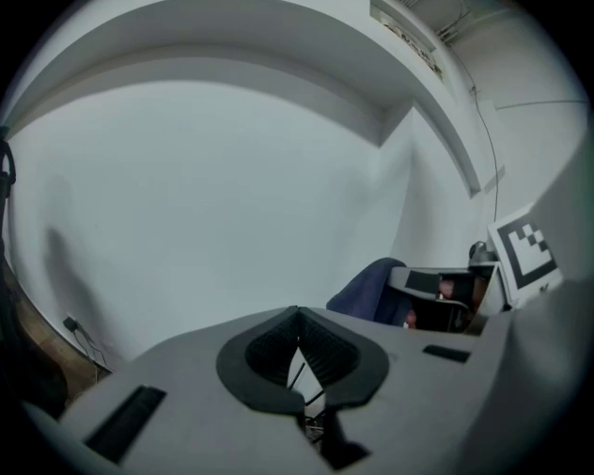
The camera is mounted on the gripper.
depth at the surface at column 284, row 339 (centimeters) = 8.4
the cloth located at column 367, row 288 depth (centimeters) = 14.3
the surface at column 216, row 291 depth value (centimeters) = 31.0
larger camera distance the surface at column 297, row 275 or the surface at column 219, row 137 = surface at column 297, row 275
